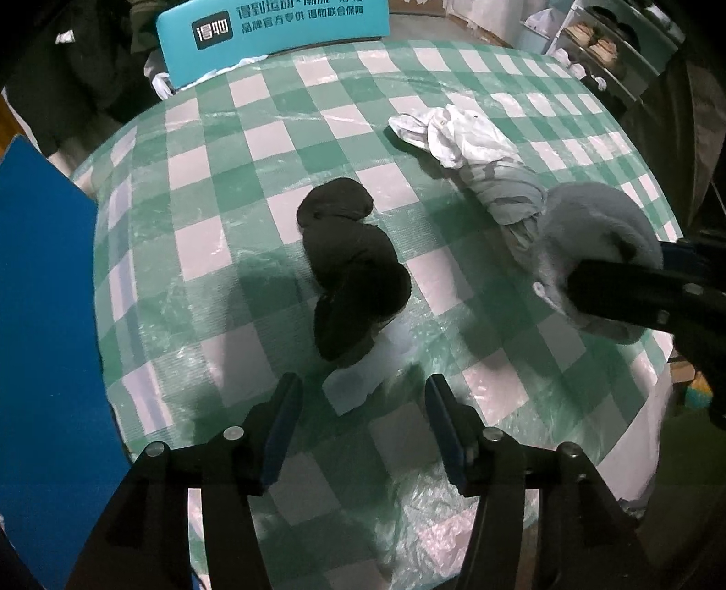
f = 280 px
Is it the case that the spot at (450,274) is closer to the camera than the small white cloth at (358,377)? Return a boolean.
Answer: false
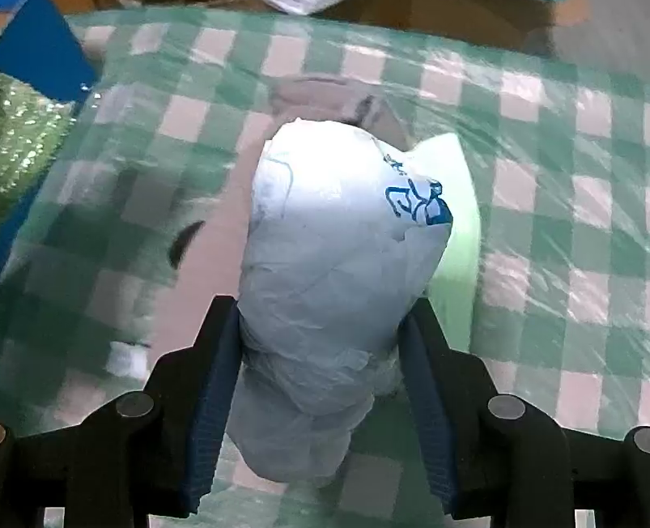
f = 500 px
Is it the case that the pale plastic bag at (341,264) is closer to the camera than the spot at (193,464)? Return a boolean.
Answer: false
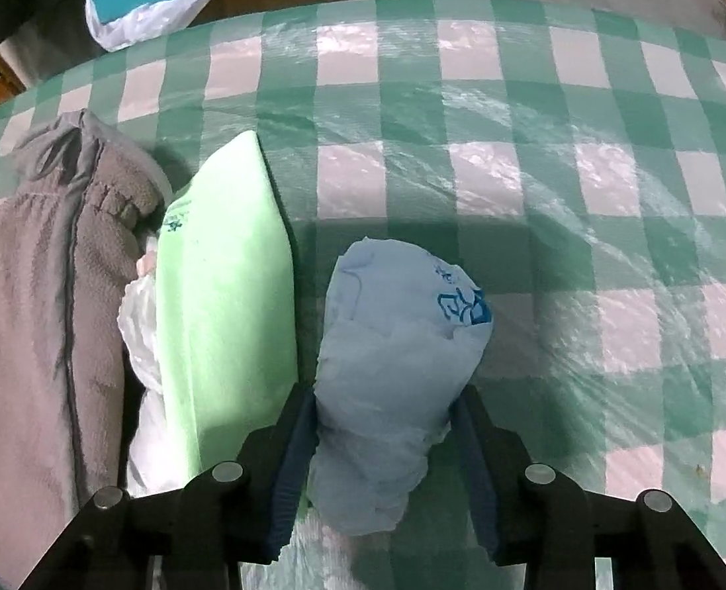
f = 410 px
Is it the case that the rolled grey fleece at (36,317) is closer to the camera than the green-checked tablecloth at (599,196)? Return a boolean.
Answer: true
